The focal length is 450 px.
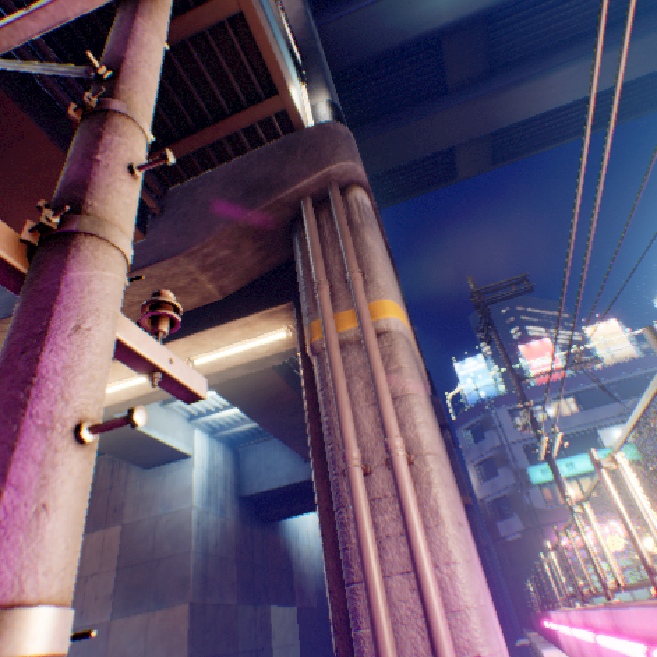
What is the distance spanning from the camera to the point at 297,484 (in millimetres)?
20000

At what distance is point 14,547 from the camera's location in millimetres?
685

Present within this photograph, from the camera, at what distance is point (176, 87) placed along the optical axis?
26.2 feet

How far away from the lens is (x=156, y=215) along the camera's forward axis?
8740 mm

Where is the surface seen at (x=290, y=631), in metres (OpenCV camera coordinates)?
(-1.72, 13.87, 21.10)

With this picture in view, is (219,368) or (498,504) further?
(498,504)

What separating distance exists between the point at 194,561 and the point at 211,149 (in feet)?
45.1

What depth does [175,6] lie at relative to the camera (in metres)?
7.03

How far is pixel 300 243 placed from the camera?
25.7 feet

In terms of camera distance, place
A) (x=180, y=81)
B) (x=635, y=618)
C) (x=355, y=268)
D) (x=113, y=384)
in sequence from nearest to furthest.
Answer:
(x=635, y=618) < (x=355, y=268) < (x=180, y=81) < (x=113, y=384)

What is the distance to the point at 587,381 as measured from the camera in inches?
1409

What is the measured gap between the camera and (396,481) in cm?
503

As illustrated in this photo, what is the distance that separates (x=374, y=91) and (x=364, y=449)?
80.1 feet

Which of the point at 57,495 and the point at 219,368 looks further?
the point at 219,368

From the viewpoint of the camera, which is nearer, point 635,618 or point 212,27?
point 635,618

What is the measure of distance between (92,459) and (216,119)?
29.6ft

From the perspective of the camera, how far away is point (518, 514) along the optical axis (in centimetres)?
3303

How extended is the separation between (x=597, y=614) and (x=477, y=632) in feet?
6.32

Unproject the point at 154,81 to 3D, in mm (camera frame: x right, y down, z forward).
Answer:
(-645, -915, 1625)

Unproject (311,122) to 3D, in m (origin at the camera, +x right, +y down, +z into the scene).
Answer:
(-0.34, -4.22, 8.96)

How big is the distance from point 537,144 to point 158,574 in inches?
1273

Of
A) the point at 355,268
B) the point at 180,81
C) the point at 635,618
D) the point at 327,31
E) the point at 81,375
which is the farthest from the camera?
the point at 327,31

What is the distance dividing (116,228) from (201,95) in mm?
8387
